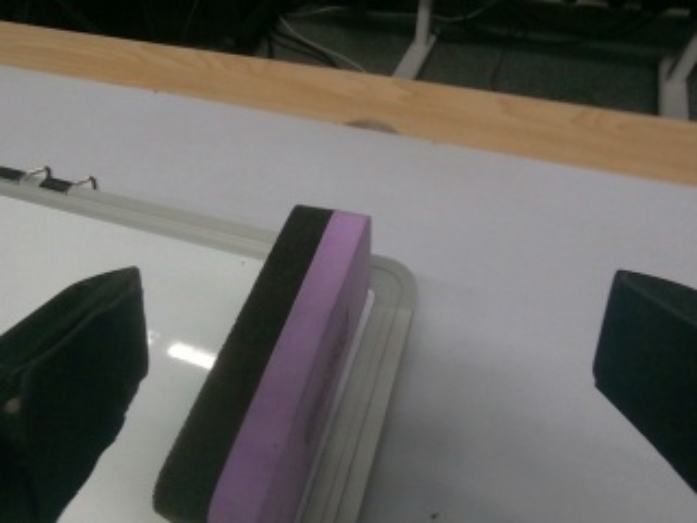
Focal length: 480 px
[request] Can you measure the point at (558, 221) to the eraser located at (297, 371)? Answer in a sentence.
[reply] I'd say 7.0 inches.
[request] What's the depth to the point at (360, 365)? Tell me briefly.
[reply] 7.3 inches.
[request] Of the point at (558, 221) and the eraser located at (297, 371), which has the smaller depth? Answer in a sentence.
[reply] The eraser located at (297, 371) is in front.
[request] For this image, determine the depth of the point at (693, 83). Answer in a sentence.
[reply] The point at (693, 83) sits about 58.5 inches away.
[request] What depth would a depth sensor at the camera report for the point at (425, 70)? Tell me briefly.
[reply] Looks like 62.4 inches.
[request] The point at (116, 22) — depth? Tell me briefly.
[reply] 55.7 inches, roughly.
